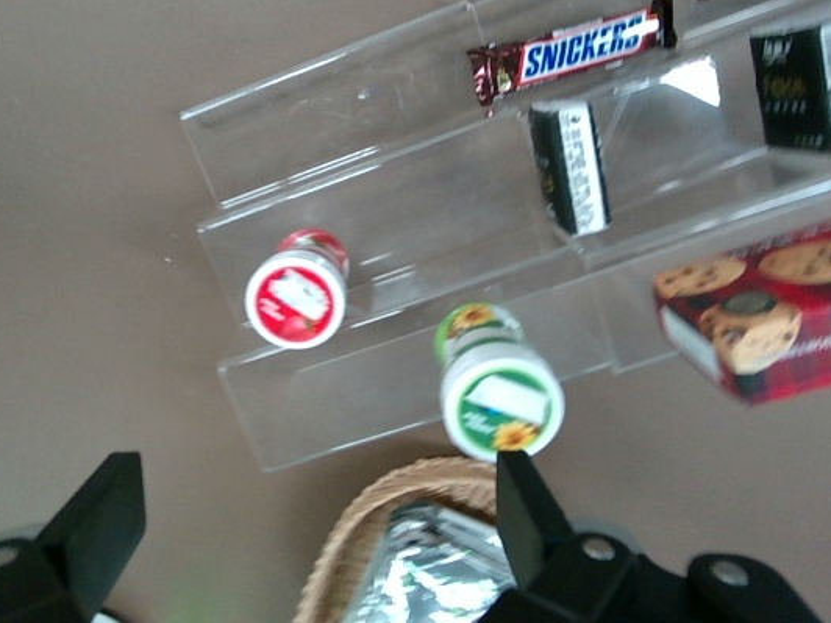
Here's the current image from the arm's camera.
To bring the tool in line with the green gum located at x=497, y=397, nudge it right.
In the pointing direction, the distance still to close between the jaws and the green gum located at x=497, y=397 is 5 inches.
